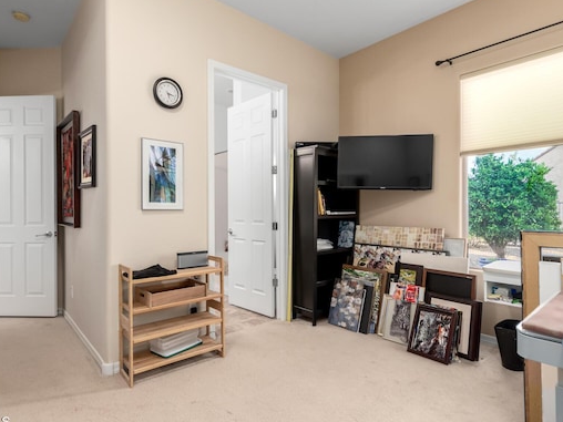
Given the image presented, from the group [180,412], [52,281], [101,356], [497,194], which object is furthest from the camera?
[52,281]

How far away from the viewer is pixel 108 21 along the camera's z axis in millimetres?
2470

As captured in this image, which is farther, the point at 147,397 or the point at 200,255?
the point at 200,255

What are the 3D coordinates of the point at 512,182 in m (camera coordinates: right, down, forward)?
(1.95, -0.24, 3.03)

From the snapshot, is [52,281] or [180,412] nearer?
[180,412]

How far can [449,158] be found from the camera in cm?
326

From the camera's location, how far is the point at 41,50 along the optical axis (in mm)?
4016

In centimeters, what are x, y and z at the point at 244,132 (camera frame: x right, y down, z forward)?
(-41, -88, 404)

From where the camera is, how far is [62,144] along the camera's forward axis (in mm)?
3743

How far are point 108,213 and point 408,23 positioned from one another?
3150mm

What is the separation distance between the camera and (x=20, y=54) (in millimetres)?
4023

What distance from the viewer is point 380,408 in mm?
2062

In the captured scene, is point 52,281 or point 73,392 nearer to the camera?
point 73,392

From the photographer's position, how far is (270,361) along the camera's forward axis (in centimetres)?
269

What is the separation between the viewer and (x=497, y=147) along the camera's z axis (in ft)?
9.78

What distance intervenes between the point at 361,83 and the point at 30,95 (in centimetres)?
361

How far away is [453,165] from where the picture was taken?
127 inches

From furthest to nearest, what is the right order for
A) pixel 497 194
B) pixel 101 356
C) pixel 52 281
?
pixel 52 281, pixel 497 194, pixel 101 356

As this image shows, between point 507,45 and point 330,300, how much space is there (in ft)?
9.00

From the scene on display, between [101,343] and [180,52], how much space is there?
2.26m

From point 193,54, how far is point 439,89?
2.21m

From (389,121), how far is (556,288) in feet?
7.99

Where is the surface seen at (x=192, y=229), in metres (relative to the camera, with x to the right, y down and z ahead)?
(-0.71, 0.15, 2.91)
